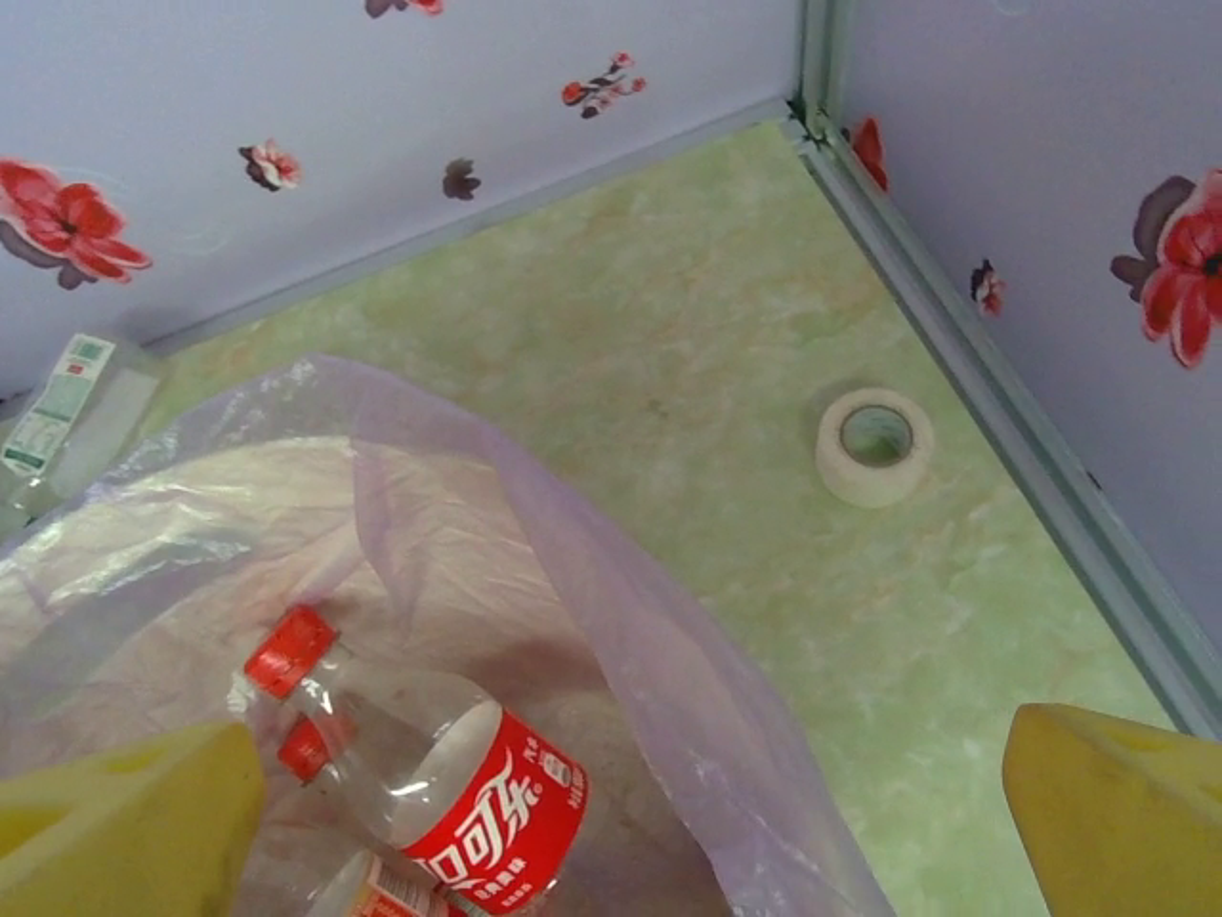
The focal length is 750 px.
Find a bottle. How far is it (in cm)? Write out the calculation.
Position in the image: (443, 774)
Opposite edges: (267, 638), (560, 865)
Size in the image = √((560 − 267)² + (865 − 638)²) = 371 px
Physical size ≈ 13.2 cm
Distance = focal length × physical size / size in the image = 750 × 13.2 / 371 = 26.7 cm
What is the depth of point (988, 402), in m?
0.50
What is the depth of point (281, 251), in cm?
62.4
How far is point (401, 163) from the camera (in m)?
0.59
